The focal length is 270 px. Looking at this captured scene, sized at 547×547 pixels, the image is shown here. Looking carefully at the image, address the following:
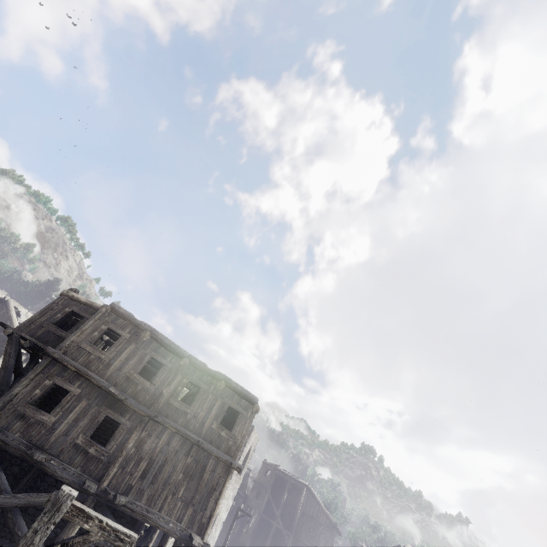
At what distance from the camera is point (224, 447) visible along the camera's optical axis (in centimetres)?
1277

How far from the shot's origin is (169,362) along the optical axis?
42.9ft

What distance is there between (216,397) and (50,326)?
28.5 feet

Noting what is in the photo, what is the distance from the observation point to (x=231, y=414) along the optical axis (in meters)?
15.5

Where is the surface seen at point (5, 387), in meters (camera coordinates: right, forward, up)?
(-11.37, 11.60, -4.84)

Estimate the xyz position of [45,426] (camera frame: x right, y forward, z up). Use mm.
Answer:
(-8406, 10094, -5662)

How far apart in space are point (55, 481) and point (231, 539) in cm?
4015

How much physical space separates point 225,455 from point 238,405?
7.15 feet

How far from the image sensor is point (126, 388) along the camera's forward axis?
38.9ft

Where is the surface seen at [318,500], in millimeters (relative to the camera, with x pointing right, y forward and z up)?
(6352, 38719, -32124)

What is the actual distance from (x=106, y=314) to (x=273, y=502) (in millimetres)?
39421

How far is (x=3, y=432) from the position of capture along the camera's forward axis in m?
9.48

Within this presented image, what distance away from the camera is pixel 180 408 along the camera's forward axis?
41.0 ft

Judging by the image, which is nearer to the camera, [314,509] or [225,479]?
[225,479]

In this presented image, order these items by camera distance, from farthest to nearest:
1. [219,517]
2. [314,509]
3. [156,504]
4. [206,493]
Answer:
[314,509] → [219,517] → [206,493] → [156,504]

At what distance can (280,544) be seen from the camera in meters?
36.1

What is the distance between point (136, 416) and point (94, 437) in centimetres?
721

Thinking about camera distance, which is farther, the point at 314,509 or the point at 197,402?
the point at 314,509

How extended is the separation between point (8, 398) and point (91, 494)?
4574mm

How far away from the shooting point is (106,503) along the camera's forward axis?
1000 cm

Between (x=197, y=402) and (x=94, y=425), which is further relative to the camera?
(x=197, y=402)

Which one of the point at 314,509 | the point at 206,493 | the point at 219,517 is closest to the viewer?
the point at 206,493

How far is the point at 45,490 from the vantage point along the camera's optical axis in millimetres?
10906
